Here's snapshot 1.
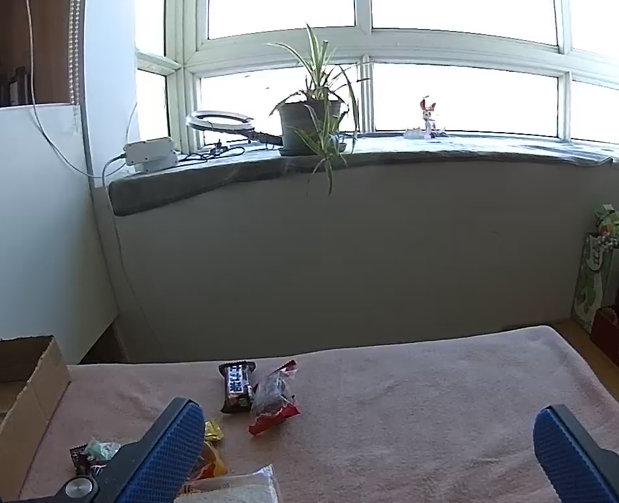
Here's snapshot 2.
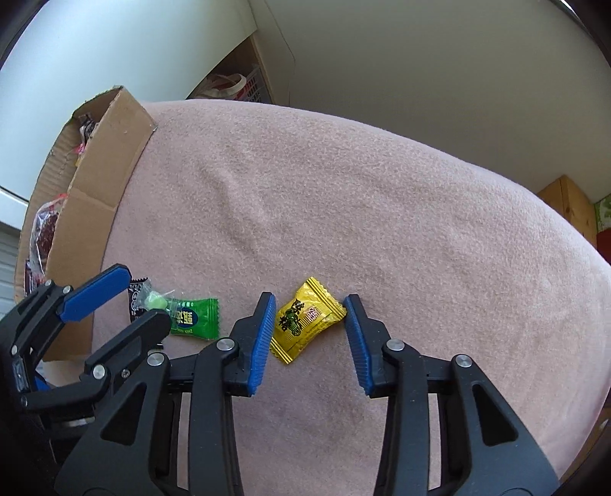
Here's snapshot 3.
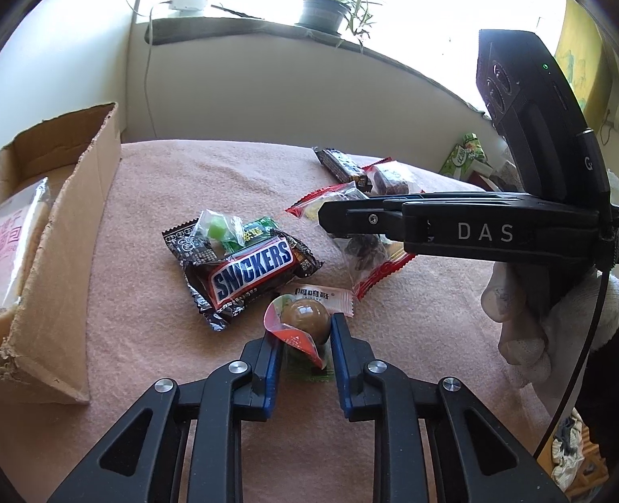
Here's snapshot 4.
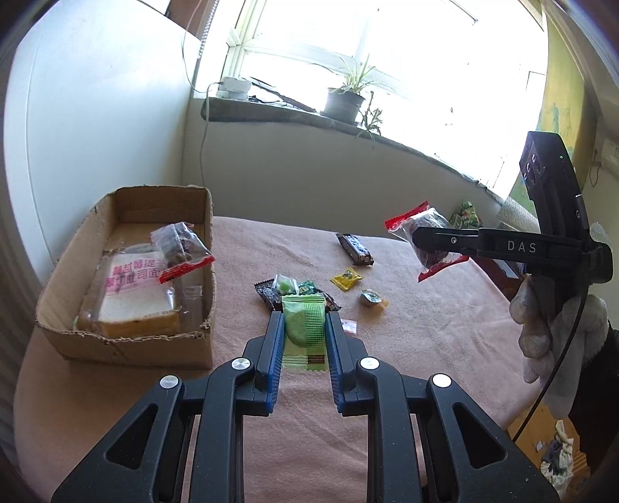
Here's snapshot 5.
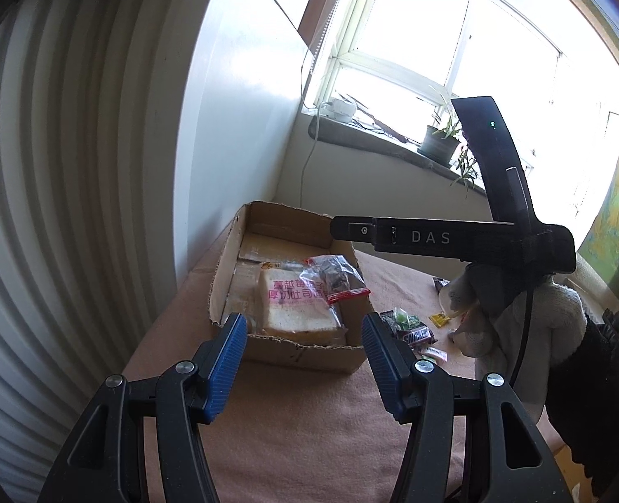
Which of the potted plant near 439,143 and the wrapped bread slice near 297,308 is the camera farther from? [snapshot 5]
the potted plant
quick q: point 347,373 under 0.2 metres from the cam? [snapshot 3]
yes
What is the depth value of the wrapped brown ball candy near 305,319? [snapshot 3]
0.110 metres
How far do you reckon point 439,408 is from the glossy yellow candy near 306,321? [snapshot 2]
0.078 metres
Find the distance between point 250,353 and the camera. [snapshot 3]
0.089 metres
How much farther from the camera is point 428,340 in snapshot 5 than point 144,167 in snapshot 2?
0.157 metres
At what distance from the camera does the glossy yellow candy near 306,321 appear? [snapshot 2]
0.116 metres
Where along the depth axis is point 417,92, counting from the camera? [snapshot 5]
1.229 metres
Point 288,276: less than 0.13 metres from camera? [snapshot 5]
no
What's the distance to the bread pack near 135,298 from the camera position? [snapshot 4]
0.172 metres
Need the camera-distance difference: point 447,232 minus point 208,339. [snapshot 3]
-0.041 metres
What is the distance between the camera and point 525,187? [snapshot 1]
0.800 metres
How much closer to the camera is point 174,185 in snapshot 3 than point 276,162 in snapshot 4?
0.559 metres
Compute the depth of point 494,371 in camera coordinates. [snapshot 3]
0.139 metres
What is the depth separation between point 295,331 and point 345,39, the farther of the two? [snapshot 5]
0.849 metres
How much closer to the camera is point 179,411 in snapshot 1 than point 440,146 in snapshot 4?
1.452 metres
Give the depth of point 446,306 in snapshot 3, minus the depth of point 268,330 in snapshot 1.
-0.729 metres
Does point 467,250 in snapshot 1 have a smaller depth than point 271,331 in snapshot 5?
no
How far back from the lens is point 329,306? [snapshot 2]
0.119 metres
